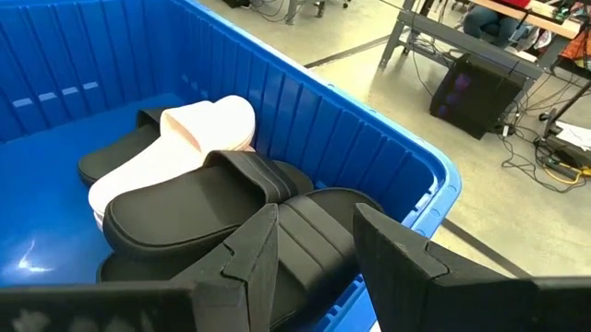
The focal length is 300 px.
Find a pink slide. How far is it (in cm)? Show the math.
Location: (206, 125)
Endpoints: (89, 193), (251, 107)
Apparent span = √((251 − 89)² + (193 − 107)²) = 183 px
True span ≈ 23.5 cm
Distance = focal length × true span / apparent span = 300 × 23.5 / 183 = 38.5 cm
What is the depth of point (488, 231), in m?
1.692
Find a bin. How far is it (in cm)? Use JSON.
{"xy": [103, 58], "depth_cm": 50.3}
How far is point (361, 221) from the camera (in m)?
0.097
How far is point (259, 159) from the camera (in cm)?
39.4
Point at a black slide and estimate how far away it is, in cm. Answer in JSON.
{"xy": [105, 160], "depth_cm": 42.6}
